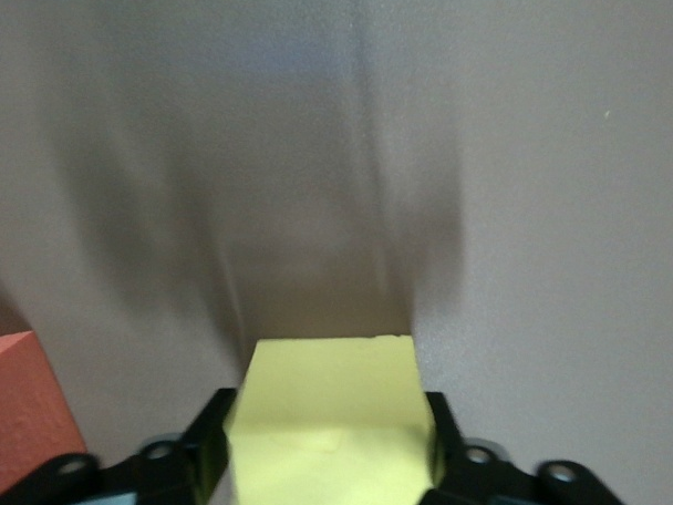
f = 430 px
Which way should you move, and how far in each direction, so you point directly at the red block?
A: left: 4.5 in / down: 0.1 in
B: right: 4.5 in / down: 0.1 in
A
